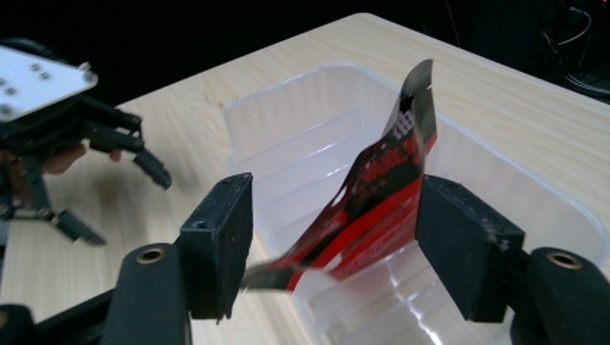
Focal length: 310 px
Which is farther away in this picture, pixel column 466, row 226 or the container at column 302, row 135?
The container at column 302, row 135.
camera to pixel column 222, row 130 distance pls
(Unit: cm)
About 39.4 centimeters.
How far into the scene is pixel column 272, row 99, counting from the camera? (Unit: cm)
About 27.6 centimeters.
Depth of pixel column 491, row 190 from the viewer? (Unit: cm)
About 19.9 centimeters.
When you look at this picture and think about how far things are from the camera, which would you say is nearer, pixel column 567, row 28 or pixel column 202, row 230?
Pixel column 202, row 230.
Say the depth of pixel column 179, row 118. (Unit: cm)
About 42.7 centimeters.
